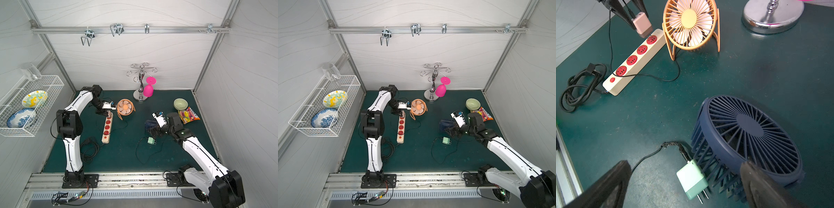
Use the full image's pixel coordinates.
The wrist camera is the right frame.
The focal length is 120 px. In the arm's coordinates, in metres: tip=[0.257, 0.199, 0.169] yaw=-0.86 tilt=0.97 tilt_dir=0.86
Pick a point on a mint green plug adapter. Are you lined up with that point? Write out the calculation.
Mint green plug adapter: pixel (692, 179)
Spot straight below the gripper: (698, 169)
Gap right in the image: about -0.012 m
Gap up in the image: about -0.016 m
Image right, in the arm's axes = (cos(yaw), sin(yaw)) = (cos(-0.86), sin(-0.86)) = (0.652, -0.758)
Image up, in the arm's axes = (-sin(yaw), cos(yaw)) = (0.758, 0.652)
Move = gap right * image right + gap up * image up = -0.012 * (0.652, -0.758) + (-0.016) * (0.758, 0.652) = (-0.020, -0.001) m
Target = tip + move = (0.257, 0.199) + (-0.020, -0.001) = (0.237, 0.198) m
Distance to move = sqrt((-0.020)^2 + (-0.001)^2) = 0.02002 m
Lined up (within 0.02 m)? 0.02002 >= 0.02, so no
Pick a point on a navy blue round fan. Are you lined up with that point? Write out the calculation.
Navy blue round fan: pixel (749, 129)
Spot straight below the gripper: (698, 169)
Gap right in the image: about 0.078 m
Gap up in the image: about 0.045 m
Image right, in the arm's axes = (cos(yaw), sin(yaw)) = (cos(-0.86), sin(-0.86)) = (0.652, -0.758)
Image up, in the arm's axes = (-sin(yaw), cos(yaw)) = (0.758, 0.652)
Move = gap right * image right + gap up * image up = 0.078 * (0.652, -0.758) + 0.045 * (0.758, 0.652) = (0.085, -0.030) m
Target = tip + move = (0.257, 0.199) + (0.085, -0.030) = (0.342, 0.169) m
Distance to move = sqrt(0.085^2 + (-0.030)^2) = 0.090 m
Lined up (within 0.02 m)? 0.090 >= 0.02, so no
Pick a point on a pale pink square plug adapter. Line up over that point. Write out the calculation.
Pale pink square plug adapter: pixel (642, 25)
Spot straight below the gripper: (698, 169)
Gap right in the image: about -0.122 m
Gap up in the image: about 0.309 m
Image right, in the arm's axes = (cos(yaw), sin(yaw)) = (cos(-0.86), sin(-0.86)) = (0.652, -0.758)
Image up, in the arm's axes = (-sin(yaw), cos(yaw)) = (0.758, 0.652)
Move = gap right * image right + gap up * image up = -0.122 * (0.652, -0.758) + 0.309 * (0.758, 0.652) = (0.155, 0.294) m
Target = tip + move = (0.257, 0.199) + (0.155, 0.294) = (0.412, 0.493) m
Distance to move = sqrt(0.155^2 + 0.294^2) = 0.332 m
Lined up already (within 0.02 m)? 0.332 >= 0.02, so no
